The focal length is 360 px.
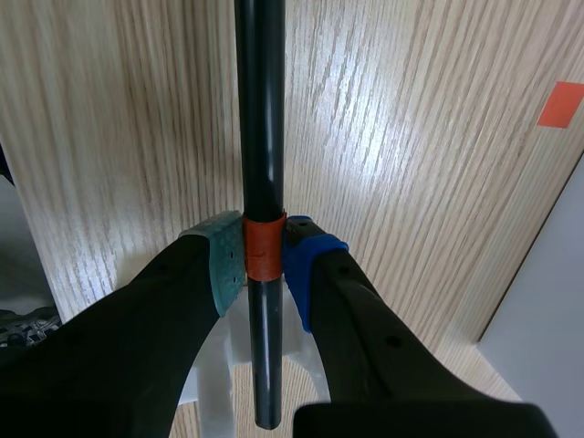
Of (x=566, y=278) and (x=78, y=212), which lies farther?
(x=566, y=278)

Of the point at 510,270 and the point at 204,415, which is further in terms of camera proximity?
the point at 510,270

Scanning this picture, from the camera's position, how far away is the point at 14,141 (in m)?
0.098

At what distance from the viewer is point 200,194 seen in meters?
0.124

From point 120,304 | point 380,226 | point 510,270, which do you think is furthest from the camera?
point 510,270

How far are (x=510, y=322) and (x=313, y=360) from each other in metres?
0.153

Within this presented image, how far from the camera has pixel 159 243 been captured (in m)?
0.130

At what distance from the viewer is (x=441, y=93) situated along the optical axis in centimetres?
13.1

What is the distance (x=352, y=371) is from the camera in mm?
69

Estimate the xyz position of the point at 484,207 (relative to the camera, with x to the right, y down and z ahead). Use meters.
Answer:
(0.091, -0.005, 0.173)

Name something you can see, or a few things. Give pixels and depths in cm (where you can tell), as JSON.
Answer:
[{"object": "orange band", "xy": [264, 249]}, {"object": "rod", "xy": [260, 119], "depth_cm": 8.8}]

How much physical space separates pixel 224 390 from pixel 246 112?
92mm

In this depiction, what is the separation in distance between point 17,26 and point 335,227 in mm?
118

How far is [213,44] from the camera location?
100mm

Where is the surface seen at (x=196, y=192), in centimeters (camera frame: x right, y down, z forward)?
(-3.5, -0.9, 12.3)

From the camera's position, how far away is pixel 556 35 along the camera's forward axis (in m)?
0.133

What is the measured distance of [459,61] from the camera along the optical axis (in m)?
0.126

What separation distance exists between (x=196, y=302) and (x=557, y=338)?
0.201 meters
